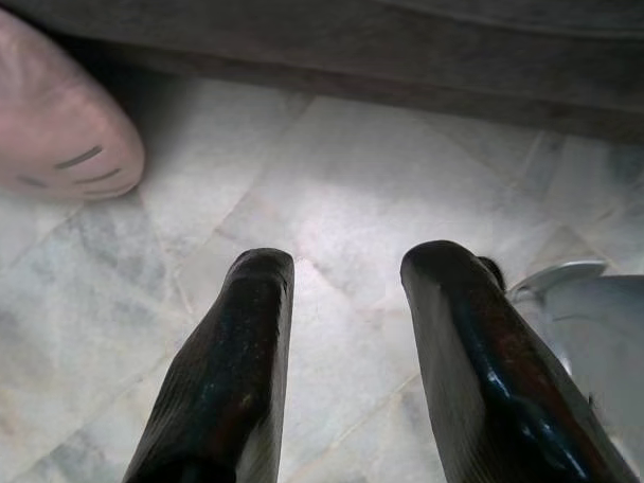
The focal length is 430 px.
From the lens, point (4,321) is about 0.715 m away.
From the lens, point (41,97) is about 0.492 m away.
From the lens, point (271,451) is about 0.064 m away.
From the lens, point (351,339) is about 0.617 m away.
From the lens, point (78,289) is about 0.696 m away.
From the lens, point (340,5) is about 0.327 m away.
